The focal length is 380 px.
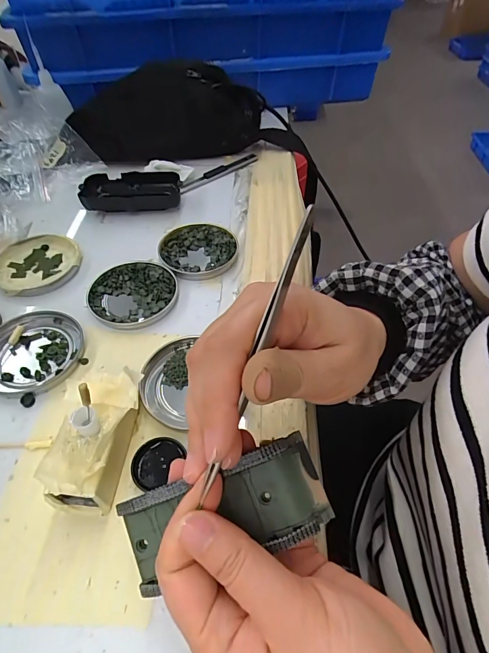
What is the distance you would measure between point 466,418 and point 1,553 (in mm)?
272

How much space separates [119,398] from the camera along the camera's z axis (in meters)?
0.244

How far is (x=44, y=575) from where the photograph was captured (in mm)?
212

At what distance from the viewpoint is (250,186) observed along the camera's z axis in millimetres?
463

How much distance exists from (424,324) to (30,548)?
0.868ft

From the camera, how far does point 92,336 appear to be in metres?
0.316

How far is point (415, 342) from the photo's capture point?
0.741 ft

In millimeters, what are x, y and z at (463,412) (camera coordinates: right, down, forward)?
(118, 46, 203)

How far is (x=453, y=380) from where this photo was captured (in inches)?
8.44

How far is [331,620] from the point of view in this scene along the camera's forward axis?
134 mm

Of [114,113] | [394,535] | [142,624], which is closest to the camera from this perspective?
[142,624]

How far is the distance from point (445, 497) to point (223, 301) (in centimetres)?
22.4

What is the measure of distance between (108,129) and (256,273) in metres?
0.334

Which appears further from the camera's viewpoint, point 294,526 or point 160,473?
point 160,473

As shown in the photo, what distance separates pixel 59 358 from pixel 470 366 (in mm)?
289

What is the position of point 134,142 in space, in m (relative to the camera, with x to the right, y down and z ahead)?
(-0.154, -0.257, 0.528)

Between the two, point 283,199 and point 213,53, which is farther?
point 213,53

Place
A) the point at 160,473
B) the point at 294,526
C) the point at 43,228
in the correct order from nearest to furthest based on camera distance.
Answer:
the point at 294,526, the point at 160,473, the point at 43,228

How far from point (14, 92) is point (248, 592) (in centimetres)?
79.9

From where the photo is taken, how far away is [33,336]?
0.318m

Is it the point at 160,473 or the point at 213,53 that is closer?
the point at 160,473

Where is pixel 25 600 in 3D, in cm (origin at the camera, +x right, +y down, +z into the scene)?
(-11.8, 14.8, 20.4)

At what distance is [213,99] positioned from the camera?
1.536ft
